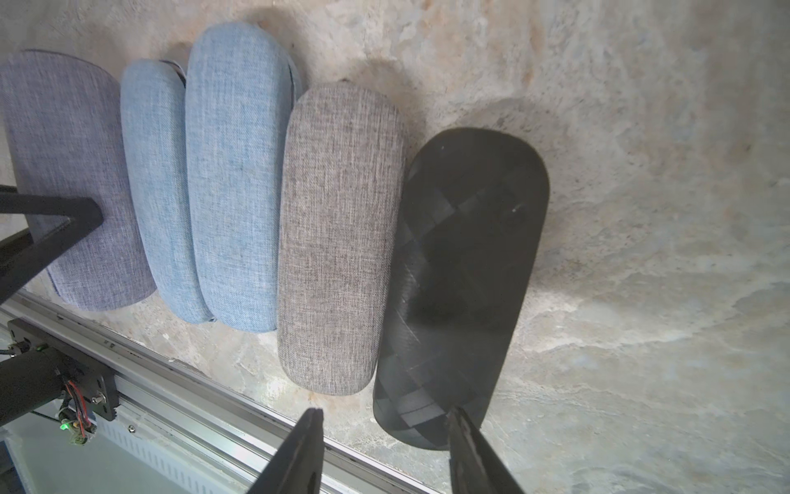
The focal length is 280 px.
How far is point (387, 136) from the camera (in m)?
0.123
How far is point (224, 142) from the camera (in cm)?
15.0
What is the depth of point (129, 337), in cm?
29.7
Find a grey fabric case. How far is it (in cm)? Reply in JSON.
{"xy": [344, 163], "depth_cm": 12.5}
